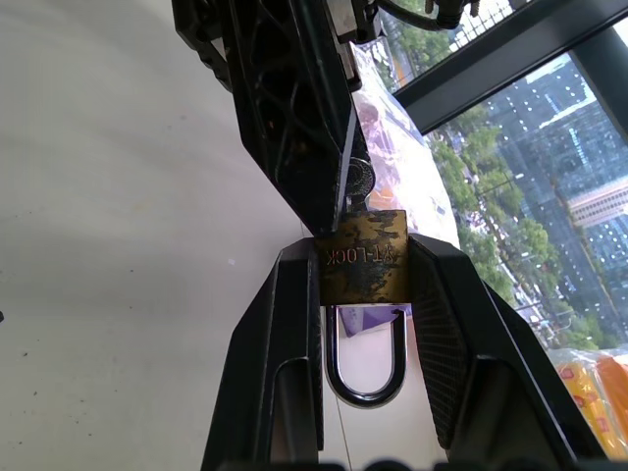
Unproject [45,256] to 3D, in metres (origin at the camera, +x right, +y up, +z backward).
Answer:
(-0.129, -0.010, -0.187)

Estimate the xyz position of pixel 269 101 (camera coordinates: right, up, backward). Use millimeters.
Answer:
(-9, 31, -91)

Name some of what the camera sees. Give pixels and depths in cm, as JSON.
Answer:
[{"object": "brass padlock", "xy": [360, 259], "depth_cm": 9.6}]

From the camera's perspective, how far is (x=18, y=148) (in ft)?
0.652

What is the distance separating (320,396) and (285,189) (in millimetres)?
51

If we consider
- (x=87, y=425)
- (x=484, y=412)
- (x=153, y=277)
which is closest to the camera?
(x=484, y=412)

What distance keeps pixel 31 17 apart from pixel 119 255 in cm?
16.8

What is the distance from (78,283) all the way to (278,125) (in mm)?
158

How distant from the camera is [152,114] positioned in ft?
0.952

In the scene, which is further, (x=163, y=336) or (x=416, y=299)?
(x=163, y=336)

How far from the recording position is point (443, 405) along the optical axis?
71 millimetres

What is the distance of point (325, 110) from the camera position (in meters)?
0.089

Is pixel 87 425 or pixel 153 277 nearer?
pixel 87 425

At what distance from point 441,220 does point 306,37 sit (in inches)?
13.27

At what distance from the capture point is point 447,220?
40.4 cm

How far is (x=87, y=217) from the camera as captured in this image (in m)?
0.213

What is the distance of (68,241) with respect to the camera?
199 millimetres

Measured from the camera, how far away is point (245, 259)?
30.0 cm
